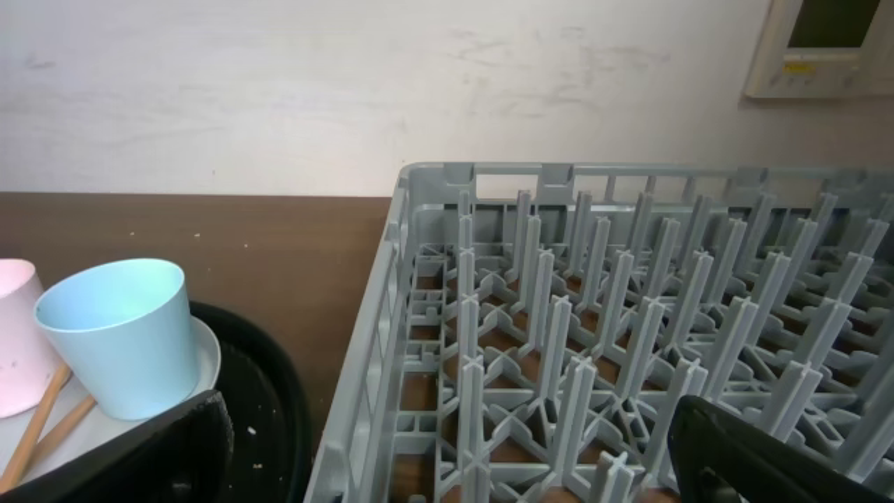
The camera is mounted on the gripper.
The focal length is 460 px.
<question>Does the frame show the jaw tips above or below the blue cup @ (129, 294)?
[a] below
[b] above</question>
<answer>a</answer>
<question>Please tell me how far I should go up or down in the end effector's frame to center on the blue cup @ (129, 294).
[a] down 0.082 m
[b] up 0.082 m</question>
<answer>a</answer>
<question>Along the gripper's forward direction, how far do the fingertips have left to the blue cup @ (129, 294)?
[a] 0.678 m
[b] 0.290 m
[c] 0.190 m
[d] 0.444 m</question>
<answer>c</answer>
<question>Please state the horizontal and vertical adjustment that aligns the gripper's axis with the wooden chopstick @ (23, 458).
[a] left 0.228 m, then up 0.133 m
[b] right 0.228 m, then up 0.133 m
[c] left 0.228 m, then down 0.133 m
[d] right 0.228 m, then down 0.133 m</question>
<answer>c</answer>
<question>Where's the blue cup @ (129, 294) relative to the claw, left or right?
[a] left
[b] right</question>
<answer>a</answer>
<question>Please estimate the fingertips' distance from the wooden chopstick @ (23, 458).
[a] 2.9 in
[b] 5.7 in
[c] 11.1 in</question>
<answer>c</answer>
